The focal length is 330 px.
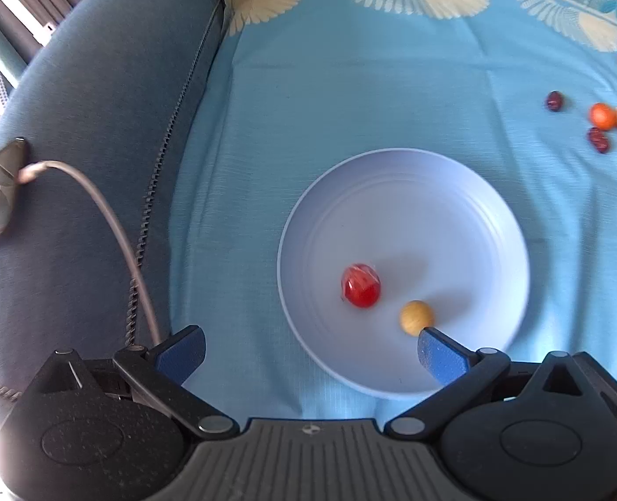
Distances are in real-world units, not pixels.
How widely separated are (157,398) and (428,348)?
103mm

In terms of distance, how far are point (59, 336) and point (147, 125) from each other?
0.20m

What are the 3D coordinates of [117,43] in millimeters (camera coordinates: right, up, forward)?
(-185, 199, 227)

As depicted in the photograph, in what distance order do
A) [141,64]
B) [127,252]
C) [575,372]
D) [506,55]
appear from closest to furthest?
[575,372] < [127,252] < [141,64] < [506,55]

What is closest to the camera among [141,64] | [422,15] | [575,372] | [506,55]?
[575,372]

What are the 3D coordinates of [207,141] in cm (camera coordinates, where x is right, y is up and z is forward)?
(-10.5, 11.4, 31.8)

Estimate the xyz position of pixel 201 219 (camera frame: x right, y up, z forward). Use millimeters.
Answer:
(-95, 28, 280)

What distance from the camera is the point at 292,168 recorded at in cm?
29.3

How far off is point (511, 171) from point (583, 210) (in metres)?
0.09

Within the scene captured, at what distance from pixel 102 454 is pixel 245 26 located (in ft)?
1.62

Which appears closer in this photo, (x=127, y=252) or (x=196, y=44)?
(x=127, y=252)

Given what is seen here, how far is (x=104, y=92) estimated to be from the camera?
0.706 ft

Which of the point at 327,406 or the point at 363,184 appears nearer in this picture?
the point at 327,406

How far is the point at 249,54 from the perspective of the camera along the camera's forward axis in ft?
1.16

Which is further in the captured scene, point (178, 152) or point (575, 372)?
point (178, 152)

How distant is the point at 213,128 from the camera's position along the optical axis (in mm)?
323

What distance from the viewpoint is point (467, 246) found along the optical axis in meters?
0.25

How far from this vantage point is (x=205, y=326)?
9.88 inches

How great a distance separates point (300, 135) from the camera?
30.5 cm

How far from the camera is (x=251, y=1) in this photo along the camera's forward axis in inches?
15.84

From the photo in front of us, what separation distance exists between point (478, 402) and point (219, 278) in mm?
227

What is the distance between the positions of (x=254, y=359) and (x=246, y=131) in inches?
8.47

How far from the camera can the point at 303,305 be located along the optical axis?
24.4 centimetres
